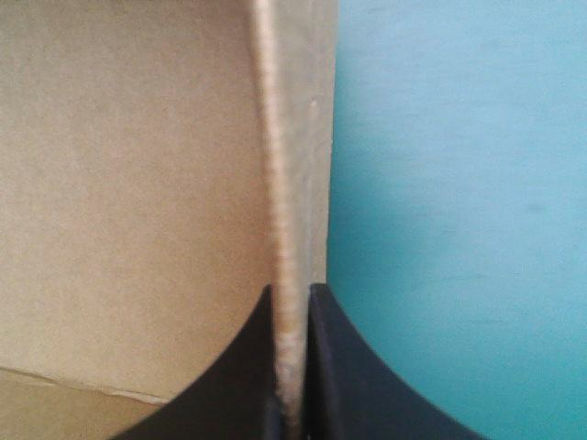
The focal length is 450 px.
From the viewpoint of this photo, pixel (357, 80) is 7.8in away.
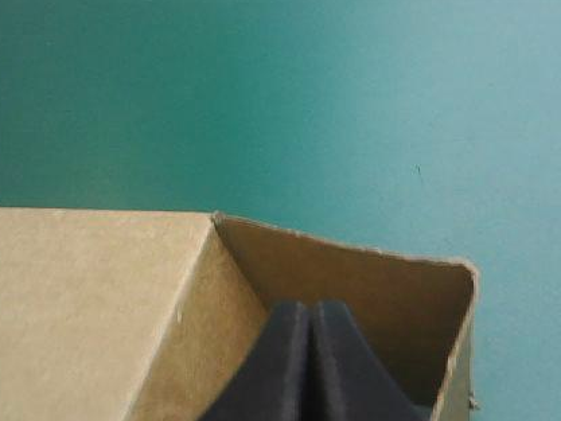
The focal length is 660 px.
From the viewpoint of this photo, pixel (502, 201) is 16.8in away.
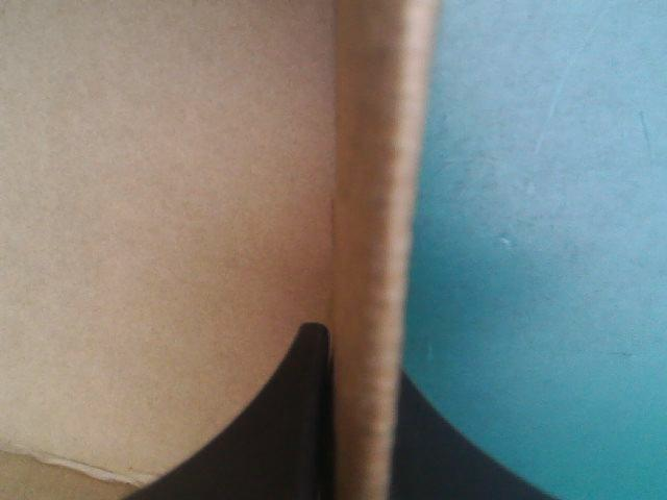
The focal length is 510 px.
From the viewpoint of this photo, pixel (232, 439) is 2.9in away.
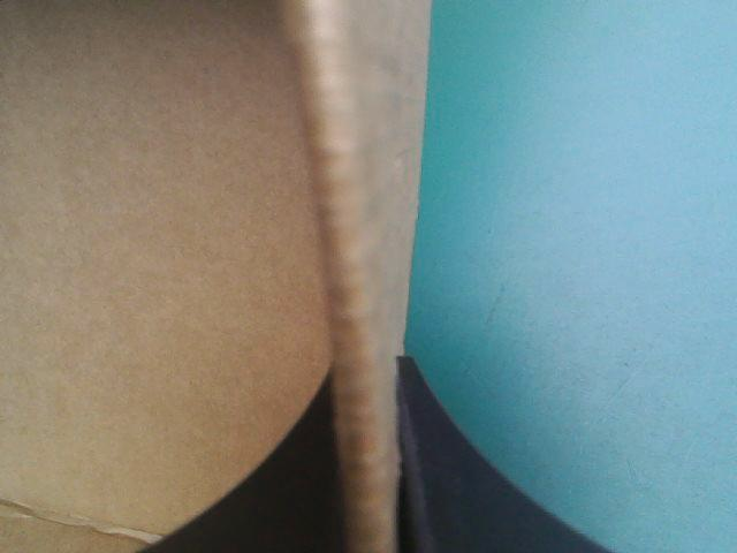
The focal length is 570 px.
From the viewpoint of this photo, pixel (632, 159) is 14.0in away.
